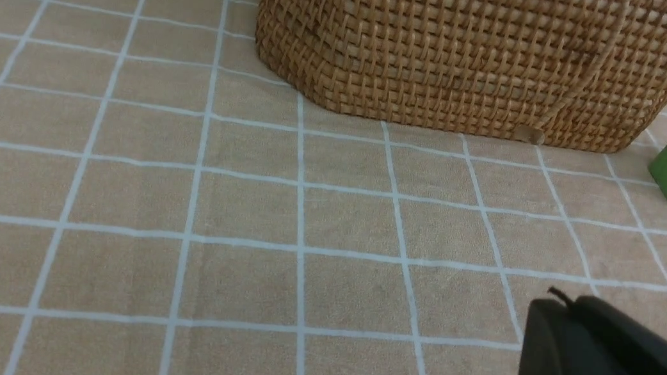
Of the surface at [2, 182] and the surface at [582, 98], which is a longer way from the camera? Of the two, the surface at [2, 182] and the surface at [582, 98], the farther is the surface at [582, 98].
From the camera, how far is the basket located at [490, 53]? The basket located at [490, 53] has a depth from the camera of 29.6 centimetres.
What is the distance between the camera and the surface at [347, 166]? The estimated depth of the surface at [347, 166] from the camera is 29.4 centimetres.
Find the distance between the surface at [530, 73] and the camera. The estimated depth of the surface at [530, 73] from the camera is 30.7 centimetres.
